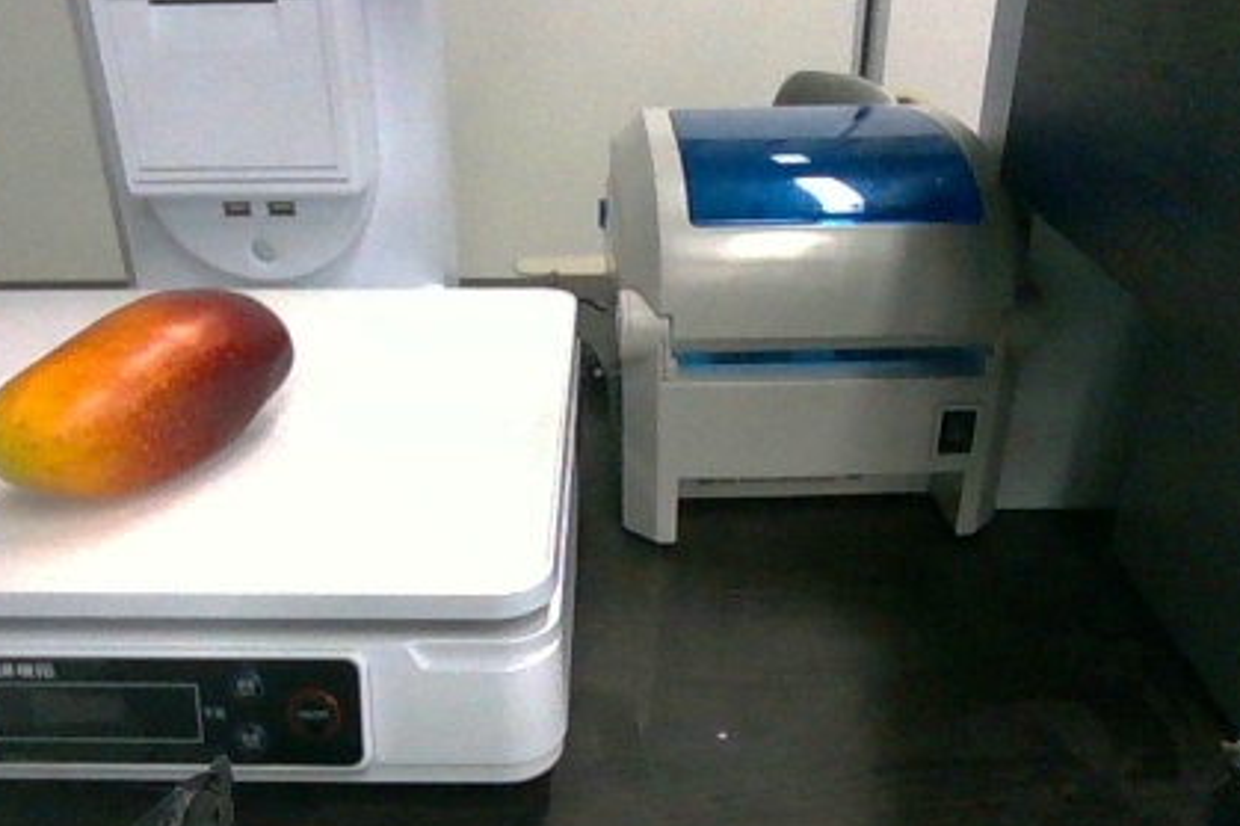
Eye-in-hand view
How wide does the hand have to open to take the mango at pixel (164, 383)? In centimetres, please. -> 5.7 cm
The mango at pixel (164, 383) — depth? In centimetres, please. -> 39.8 cm
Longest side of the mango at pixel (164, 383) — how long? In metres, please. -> 0.112 m
